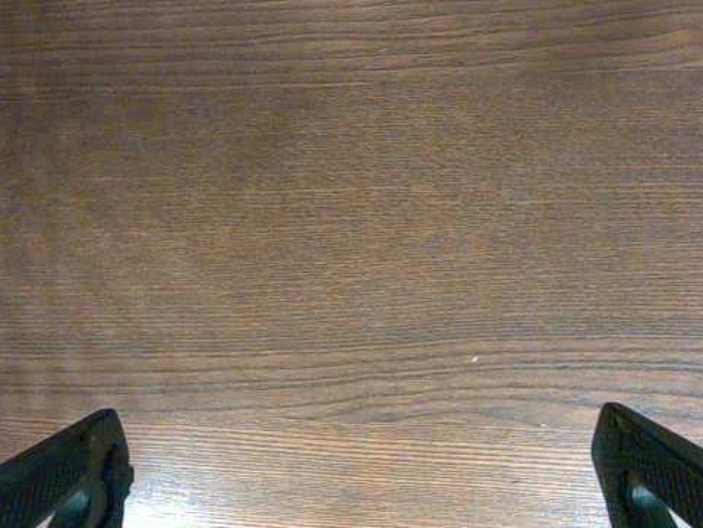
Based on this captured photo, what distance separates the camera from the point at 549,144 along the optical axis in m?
0.228

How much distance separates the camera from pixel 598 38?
8.85 inches

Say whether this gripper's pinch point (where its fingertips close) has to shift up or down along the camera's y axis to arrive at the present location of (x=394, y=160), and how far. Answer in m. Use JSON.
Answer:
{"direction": "up", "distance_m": 0.086}

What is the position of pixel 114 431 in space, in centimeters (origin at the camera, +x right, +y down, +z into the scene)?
(-4.6, 3.3, 9.3)

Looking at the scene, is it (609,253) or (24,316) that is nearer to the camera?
(609,253)

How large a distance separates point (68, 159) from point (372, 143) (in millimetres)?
170

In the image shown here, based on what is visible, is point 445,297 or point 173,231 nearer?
point 445,297

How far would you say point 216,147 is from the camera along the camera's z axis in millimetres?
254

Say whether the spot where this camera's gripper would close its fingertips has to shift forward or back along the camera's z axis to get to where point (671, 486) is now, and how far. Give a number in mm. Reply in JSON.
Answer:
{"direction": "back", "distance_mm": 25}

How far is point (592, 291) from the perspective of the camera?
224mm

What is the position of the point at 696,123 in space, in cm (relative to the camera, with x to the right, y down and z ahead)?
(16.3, -6.6, 21.8)

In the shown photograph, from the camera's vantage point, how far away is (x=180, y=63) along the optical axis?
258 millimetres

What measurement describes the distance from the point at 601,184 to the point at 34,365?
12.43 inches

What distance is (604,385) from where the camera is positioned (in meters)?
0.223

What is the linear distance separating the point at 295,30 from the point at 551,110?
13.7 cm

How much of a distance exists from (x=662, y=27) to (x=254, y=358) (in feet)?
0.847

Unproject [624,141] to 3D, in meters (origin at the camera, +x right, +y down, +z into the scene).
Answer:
(0.131, -0.058, 0.223)

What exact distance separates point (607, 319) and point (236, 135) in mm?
208

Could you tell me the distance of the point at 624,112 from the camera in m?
0.223

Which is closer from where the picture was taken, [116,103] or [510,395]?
[510,395]

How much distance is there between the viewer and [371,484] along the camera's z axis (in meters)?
0.240

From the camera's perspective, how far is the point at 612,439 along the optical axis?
8.7cm

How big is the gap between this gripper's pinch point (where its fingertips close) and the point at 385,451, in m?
0.157

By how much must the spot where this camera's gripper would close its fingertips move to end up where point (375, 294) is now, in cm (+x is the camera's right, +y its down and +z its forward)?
(1.1, -1.9, 14.5)

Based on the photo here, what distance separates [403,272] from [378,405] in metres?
0.068
